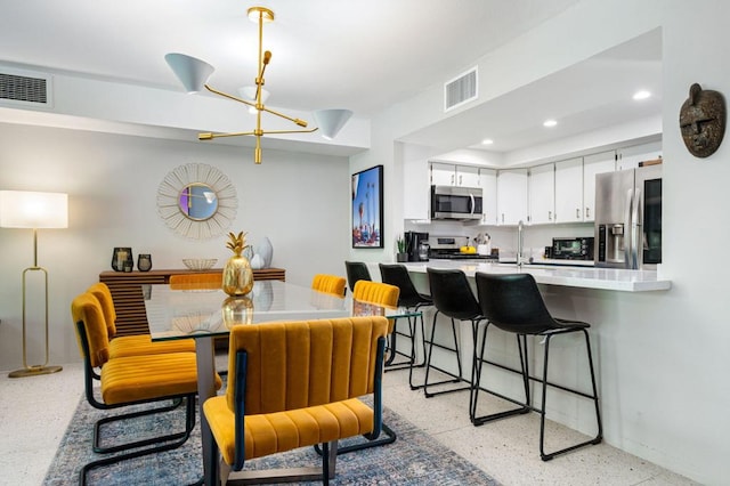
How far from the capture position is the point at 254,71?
11.5 feet

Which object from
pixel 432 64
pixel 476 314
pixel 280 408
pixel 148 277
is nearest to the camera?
pixel 280 408

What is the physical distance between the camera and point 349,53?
3.17 m

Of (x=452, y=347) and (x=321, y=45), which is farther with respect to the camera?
(x=452, y=347)

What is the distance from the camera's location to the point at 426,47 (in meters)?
3.08

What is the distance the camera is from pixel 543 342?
2.76 metres

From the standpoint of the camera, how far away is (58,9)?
2578mm

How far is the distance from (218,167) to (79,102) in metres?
1.39

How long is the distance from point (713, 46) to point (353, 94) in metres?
2.72

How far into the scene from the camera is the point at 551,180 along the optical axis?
5.67 metres

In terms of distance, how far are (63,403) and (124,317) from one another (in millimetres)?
975

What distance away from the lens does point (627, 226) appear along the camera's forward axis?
4223 mm

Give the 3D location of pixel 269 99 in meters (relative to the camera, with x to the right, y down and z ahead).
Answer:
(-0.92, -1.39, 4.22)

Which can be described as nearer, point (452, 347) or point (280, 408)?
point (280, 408)

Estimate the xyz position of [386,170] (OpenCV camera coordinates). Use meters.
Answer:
(0.22, -0.77, 4.60)

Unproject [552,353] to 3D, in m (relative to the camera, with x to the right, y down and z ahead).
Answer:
(1.20, 0.71, 2.79)

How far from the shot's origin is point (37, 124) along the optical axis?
3.98m

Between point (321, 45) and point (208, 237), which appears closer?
point (321, 45)

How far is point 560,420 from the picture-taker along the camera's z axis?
2.72 metres

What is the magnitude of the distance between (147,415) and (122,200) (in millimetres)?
2388

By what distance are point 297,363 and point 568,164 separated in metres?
5.10

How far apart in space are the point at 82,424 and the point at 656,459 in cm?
324

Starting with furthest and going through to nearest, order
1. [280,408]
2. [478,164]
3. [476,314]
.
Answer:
[478,164] > [476,314] > [280,408]
